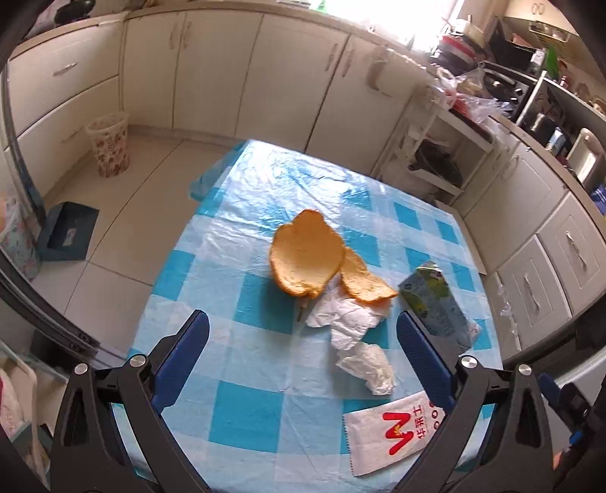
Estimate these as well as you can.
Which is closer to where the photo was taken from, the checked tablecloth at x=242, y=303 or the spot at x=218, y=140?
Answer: the checked tablecloth at x=242, y=303
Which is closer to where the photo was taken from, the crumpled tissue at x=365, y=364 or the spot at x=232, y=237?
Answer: the crumpled tissue at x=365, y=364
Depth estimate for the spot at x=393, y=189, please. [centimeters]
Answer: 44.9 centimeters
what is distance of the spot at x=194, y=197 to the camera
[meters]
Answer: 0.563 meters
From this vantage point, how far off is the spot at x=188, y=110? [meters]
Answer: 0.935 meters
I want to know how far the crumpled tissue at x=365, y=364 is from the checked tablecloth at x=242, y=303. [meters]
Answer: 0.129 meters
